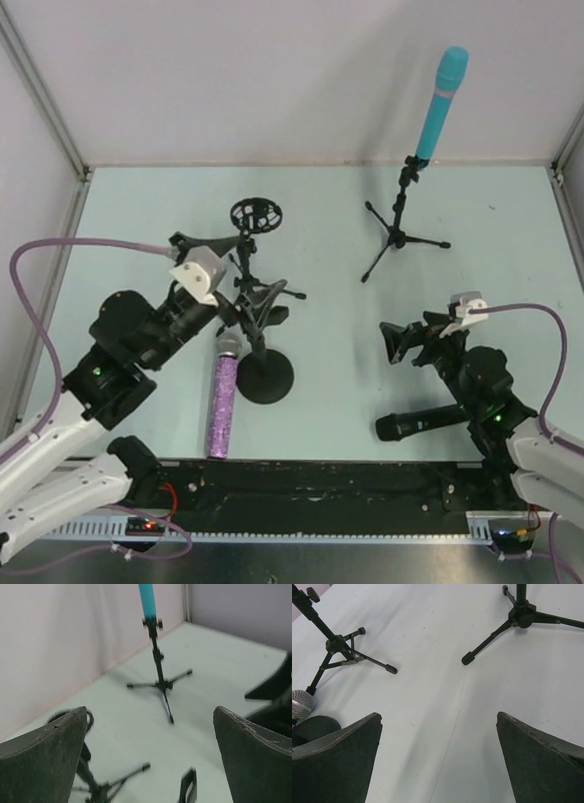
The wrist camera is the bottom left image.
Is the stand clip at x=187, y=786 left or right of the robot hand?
Right.
